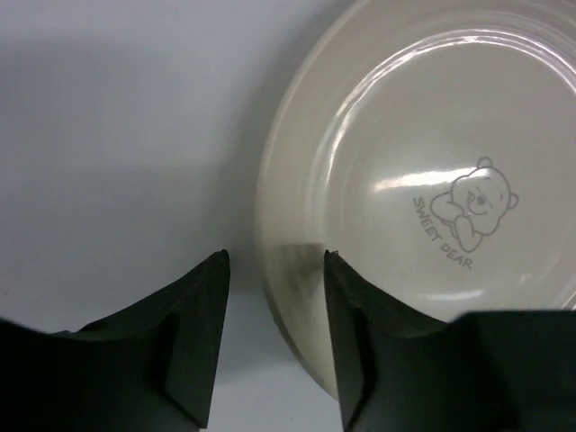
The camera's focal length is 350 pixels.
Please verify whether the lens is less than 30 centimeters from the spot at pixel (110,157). Yes
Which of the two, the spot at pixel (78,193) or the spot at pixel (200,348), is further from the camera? spot at pixel (78,193)
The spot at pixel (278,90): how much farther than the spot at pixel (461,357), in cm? 10.1
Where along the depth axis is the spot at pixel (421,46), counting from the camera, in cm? 13.6
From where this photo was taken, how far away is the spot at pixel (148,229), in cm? 14.2
